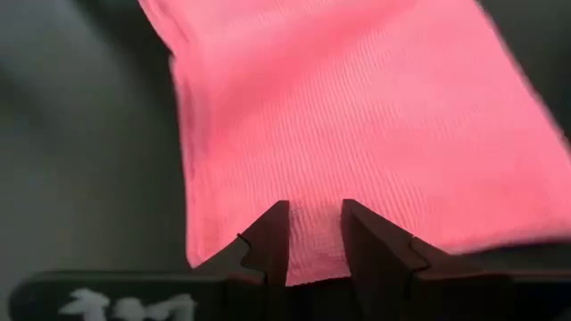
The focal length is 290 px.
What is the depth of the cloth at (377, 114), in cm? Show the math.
Actual size ≈ 15.8 cm
Edge pixels: (182, 148), (531, 89)
Apparent size = √((531 − 182)² + (148 − 89)²) = 354 px
Distance from the camera = focal length × actual size ÷ apparent size = 290 × 15.8 ÷ 354 = 12.9 cm
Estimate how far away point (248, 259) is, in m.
0.06
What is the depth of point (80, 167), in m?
0.15
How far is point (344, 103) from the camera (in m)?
0.13
